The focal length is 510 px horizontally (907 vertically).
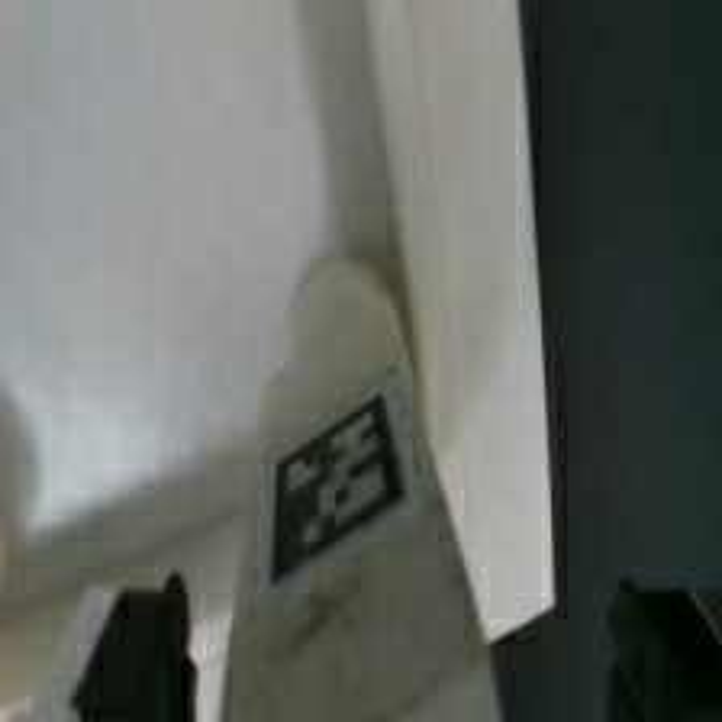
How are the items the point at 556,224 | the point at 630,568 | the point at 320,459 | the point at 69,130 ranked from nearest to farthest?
1. the point at 320,459
2. the point at 69,130
3. the point at 556,224
4. the point at 630,568

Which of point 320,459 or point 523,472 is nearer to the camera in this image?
point 320,459

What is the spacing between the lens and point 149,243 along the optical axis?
0.420ft

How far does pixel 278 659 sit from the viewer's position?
62 millimetres

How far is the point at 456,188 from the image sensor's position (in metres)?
0.106

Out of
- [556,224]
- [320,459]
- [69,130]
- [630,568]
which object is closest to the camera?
[320,459]

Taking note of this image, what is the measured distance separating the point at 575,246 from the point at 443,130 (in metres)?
0.059

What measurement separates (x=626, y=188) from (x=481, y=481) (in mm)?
63

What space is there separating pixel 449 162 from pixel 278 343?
0.056m

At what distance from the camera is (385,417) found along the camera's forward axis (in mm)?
86

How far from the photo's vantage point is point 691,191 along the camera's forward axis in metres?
0.143

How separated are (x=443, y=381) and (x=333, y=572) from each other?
0.180 feet

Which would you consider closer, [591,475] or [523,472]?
[523,472]

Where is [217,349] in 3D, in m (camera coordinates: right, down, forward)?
(-0.040, -0.001, 0.136)

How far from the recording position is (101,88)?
0.390 ft

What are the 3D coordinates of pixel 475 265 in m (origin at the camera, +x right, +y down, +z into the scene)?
(0.024, -0.011, 0.111)

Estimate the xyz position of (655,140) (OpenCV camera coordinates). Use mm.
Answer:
(78, -33, 138)

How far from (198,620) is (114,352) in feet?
0.147

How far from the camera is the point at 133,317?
0.132 m

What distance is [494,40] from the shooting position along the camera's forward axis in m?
0.100

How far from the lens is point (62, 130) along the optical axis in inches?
4.73

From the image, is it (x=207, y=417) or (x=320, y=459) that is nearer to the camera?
(x=320, y=459)

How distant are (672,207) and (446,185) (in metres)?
0.079
